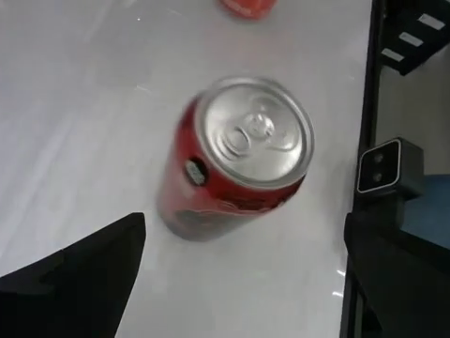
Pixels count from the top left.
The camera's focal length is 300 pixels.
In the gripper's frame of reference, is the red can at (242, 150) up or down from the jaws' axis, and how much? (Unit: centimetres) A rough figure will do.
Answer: You'd move 2 cm up.
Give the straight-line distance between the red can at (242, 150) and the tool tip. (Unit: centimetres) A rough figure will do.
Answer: 3 cm from the fingertips.
